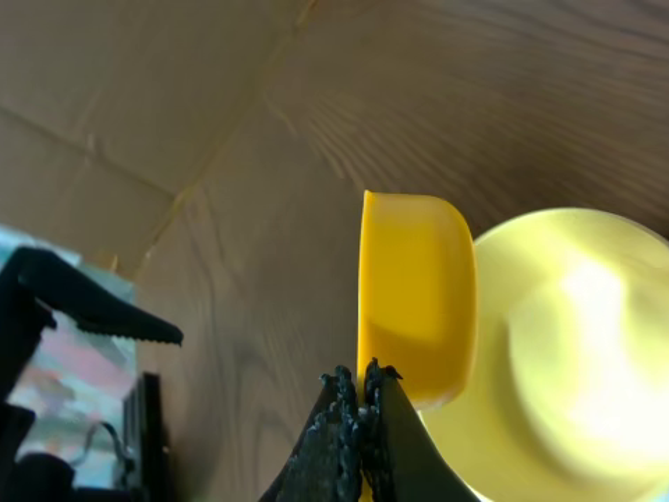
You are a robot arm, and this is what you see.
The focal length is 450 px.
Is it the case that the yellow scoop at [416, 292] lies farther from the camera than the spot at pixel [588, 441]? nope
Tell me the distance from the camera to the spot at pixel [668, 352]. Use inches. 6.7 inches
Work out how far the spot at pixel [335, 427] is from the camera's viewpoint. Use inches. 2.8 inches
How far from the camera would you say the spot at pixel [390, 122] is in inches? 18.3 inches
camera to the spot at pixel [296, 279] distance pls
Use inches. 18.8 inches
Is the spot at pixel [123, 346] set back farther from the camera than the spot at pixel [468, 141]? yep
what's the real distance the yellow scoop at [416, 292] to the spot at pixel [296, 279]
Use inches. 14.9 inches
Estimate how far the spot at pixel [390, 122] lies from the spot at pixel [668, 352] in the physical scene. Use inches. 13.8 inches
